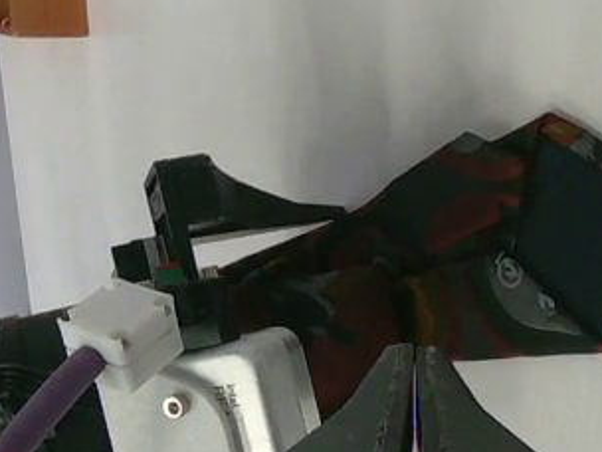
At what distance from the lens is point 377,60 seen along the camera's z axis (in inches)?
12.95

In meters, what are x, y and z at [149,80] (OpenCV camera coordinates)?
(-0.093, -0.092, 0.506)

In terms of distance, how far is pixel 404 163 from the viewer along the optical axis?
1.051 feet

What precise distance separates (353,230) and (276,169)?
91 millimetres

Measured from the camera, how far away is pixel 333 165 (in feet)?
1.193

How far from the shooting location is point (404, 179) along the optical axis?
296 millimetres

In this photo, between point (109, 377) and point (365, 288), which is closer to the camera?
point (109, 377)

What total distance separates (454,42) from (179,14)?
0.697 feet

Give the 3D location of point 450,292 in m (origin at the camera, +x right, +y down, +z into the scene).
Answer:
(0.059, 0.025, 0.286)

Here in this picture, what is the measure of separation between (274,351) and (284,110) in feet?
0.680

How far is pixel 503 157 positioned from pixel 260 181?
0.192m

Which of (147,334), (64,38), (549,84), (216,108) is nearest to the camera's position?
(147,334)

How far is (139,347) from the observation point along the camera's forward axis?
193 millimetres

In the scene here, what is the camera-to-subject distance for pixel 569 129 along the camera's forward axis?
0.238 metres

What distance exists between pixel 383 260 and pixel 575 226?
9.6cm

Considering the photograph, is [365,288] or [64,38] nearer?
[365,288]

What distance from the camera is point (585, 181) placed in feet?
0.746

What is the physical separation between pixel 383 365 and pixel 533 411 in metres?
0.181

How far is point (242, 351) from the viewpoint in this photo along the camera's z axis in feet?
0.651

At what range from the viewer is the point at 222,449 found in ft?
0.644

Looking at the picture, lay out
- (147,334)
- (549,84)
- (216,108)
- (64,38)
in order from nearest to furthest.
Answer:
(147,334)
(549,84)
(216,108)
(64,38)

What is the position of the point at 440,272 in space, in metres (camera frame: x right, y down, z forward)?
(0.055, 0.018, 0.289)

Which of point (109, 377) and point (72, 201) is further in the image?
point (72, 201)
